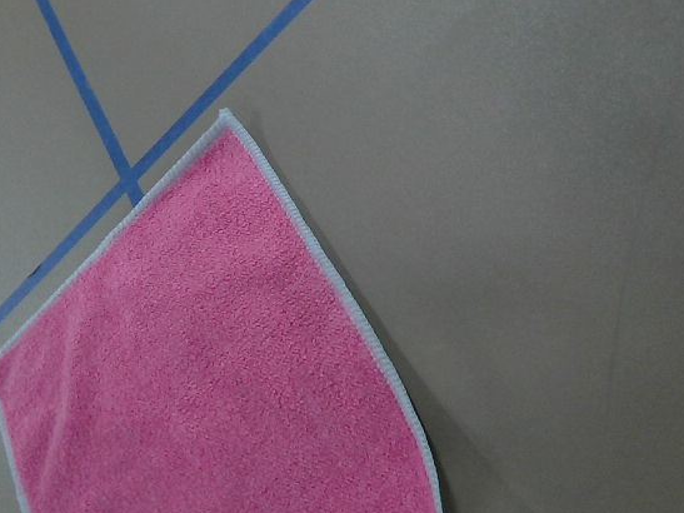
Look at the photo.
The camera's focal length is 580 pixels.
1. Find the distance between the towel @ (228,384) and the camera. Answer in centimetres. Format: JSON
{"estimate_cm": 28.5}
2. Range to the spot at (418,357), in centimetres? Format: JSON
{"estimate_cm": 24.6}
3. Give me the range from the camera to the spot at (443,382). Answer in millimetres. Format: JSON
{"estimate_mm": 239}
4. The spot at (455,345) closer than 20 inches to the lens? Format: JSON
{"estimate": true}
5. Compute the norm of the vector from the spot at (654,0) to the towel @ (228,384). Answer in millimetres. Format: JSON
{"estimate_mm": 250}
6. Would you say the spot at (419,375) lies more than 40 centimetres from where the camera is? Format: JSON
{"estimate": false}
